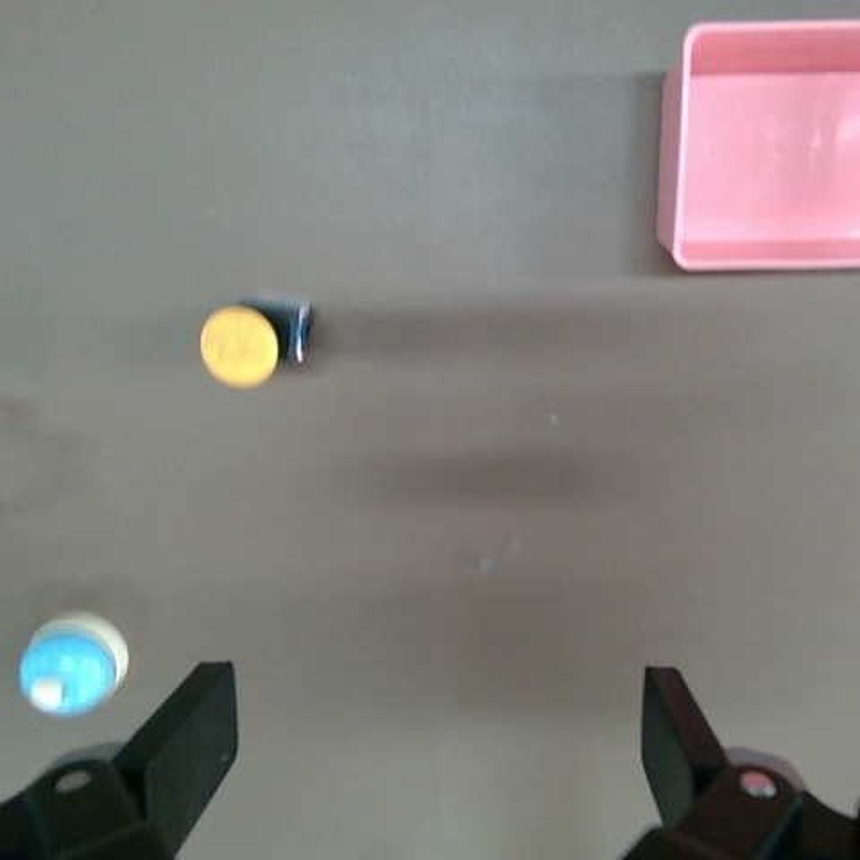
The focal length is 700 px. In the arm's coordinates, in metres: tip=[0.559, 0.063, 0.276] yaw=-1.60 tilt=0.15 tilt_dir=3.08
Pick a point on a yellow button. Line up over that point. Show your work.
Yellow button: pixel (239, 339)
Spot straight below the gripper: (471, 410)
Offset right in the picture ≈ -0.113 m
Offset up in the picture ≈ 0.057 m
Picture right, in the arm's axes = (cos(yaw), sin(yaw)) = (cos(-1.60), sin(-1.60)) = (-0.029, -1.000)
Picture up, in the arm's axes = (-sin(yaw), cos(yaw)) = (1.000, -0.029)
Move = offset right × picture right + offset up × picture up = -0.113 × (-0.029, -1.000) + 0.057 × (1.000, -0.029) = (0.060, 0.111) m
New position = tip + move = (0.559, 0.063) + (0.060, 0.111) = (0.619, 0.174) m
Distance to move = √(0.060² + 0.111²) = 0.126 m
Lined up to begin with (within 0.02 m)? 0.126 ≥ 0.02, so no
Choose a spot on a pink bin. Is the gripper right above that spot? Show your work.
Pink bin: pixel (819, 147)
Spot straight below the gripper: (471, 410)
Offset right in the picture ≈ 0.202 m
Offset up in the picture ≈ 0.152 m
Picture right, in the arm's axes = (cos(yaw), sin(yaw)) = (cos(-1.60), sin(-1.60)) = (-0.029, -1.000)
Picture up, in the arm's axes = (-sin(yaw), cos(yaw)) = (1.000, -0.029)
Move = offset right × picture right + offset up × picture up = 0.202 × (-0.029, -1.000) + 0.152 × (1.000, -0.029) = (0.146, -0.206) m
New position = tip + move = (0.559, 0.063) + (0.146, -0.206) = (0.705, -0.143) m
Distance to move = √(0.146² + (-0.206)²) = 0.252 m
Lined up (within 0.02 m)? 0.252 ≥ 0.02, so no
